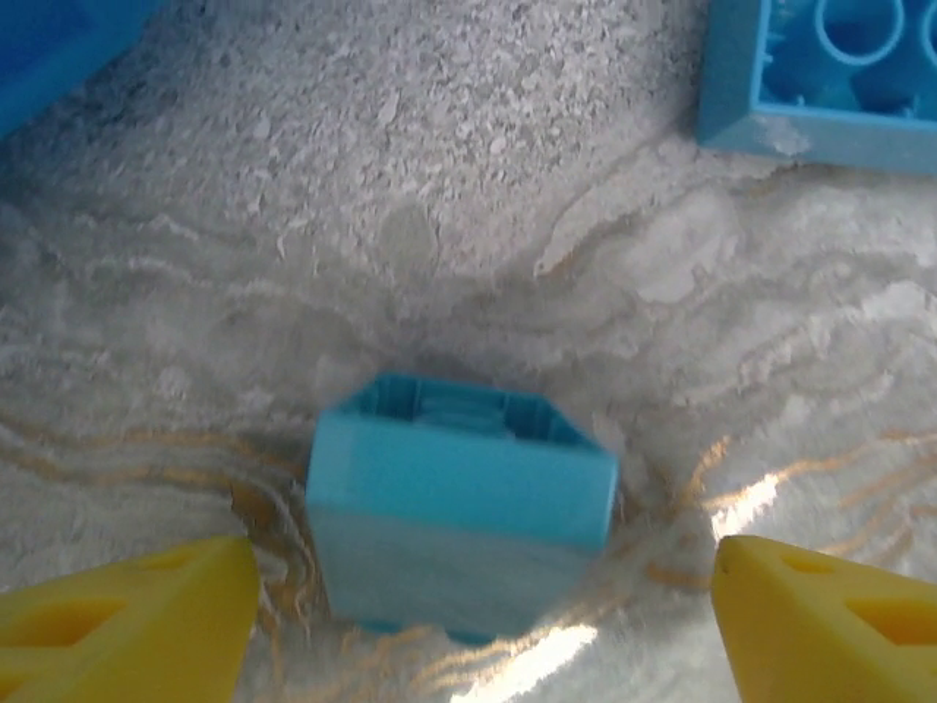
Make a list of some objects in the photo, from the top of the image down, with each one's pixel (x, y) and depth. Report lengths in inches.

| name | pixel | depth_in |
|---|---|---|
| blue toy block | [838, 82] | 3.5 |
| blue toy block | [469, 511] | 2.3 |

